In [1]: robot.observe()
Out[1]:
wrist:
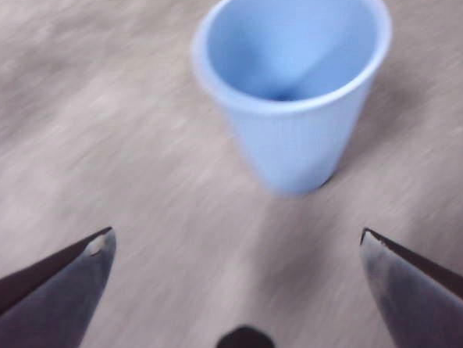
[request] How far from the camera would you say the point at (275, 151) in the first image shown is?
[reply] 17.1 cm
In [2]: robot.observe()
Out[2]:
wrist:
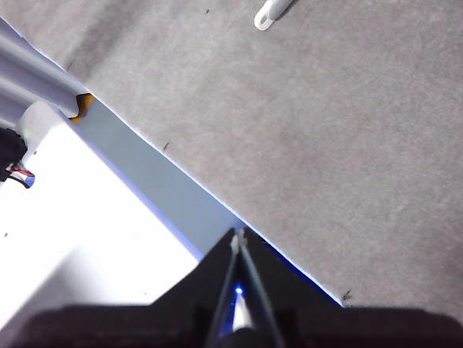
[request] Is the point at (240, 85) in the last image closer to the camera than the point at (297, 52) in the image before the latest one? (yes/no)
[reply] no
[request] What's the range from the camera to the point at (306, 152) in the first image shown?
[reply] 17.1 cm
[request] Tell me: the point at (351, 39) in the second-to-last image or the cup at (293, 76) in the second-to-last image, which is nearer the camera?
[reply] the point at (351, 39) in the second-to-last image
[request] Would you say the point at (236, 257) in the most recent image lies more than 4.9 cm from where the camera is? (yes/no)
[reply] yes
